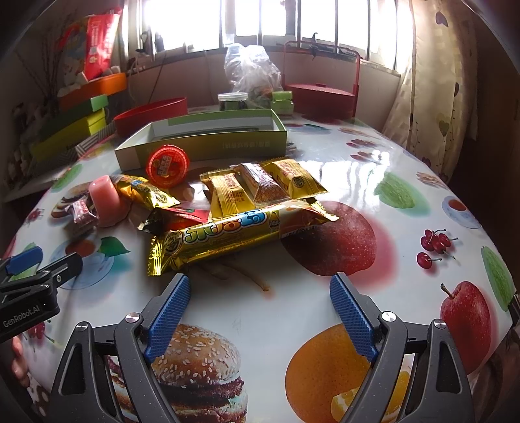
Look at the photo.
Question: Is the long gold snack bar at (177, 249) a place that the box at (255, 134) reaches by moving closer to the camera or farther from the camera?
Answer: closer

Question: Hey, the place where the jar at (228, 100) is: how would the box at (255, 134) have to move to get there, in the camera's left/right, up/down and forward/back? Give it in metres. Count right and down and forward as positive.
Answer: [-0.065, -0.165, +0.158]

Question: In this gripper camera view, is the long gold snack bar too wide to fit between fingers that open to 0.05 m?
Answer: No.

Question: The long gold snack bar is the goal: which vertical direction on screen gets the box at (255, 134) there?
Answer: down

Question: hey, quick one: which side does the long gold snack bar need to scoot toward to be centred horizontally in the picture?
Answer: right

